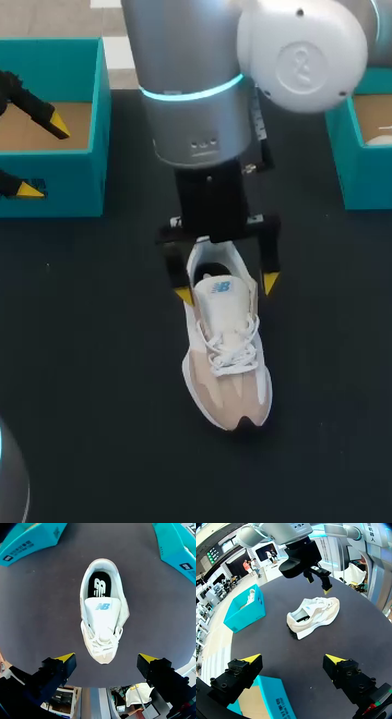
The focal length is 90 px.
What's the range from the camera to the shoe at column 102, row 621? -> About 17.6 cm.
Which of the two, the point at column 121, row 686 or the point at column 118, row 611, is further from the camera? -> The point at column 121, row 686.
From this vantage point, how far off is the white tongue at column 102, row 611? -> About 16.6 cm.
